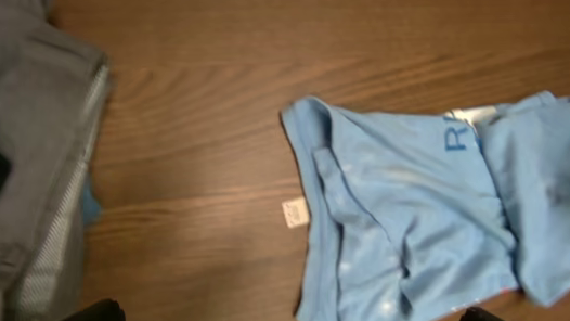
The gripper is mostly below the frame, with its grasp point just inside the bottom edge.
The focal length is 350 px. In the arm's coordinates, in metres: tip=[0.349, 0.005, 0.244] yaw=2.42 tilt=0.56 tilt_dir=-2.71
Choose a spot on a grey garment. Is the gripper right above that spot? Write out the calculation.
Grey garment: pixel (42, 65)
Going straight down, the gripper lands at: (226, 243)
Error right in the image ~ -0.131 m
Error up in the image ~ 0.129 m
Image right, in the arm's axes = (cos(yaw), sin(yaw)) = (cos(2.42), sin(2.42)) = (-0.751, 0.661)
Image up, in the arm's axes = (-sin(yaw), cos(yaw)) = (-0.661, -0.751)
Move = error right * image right + error up * image up = -0.131 * (-0.751, 0.661) + 0.129 * (-0.661, -0.751) = (0.013, -0.183) m
New position = tip + move = (0.349, 0.005) + (0.013, -0.183) = (0.362, -0.178) m
Length of the move = sqrt(0.013**2 + (-0.183)**2) = 0.183 m
Lined up (within 0.02 m)? 0.183 >= 0.02, so no
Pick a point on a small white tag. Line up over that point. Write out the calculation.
Small white tag: pixel (295, 208)
Going straight down, the gripper lands at: (226, 243)
Error right in the image ~ 0.069 m
Error up in the image ~ 0.034 m
Image right, in the arm's axes = (cos(yaw), sin(yaw)) = (cos(2.42), sin(2.42)) = (-0.751, 0.661)
Image up, in the arm's axes = (-sin(yaw), cos(yaw)) = (-0.661, -0.751)
Move = error right * image right + error up * image up = 0.069 * (-0.751, 0.661) + 0.034 * (-0.661, -0.751) = (-0.074, 0.020) m
New position = tip + move = (0.349, 0.005) + (-0.074, 0.020) = (0.275, 0.025) m
Length of the move = sqrt((-0.074)**2 + 0.020**2) = 0.077 m
Lined up before moving (within 0.02 m)? 0.077 >= 0.02, so no
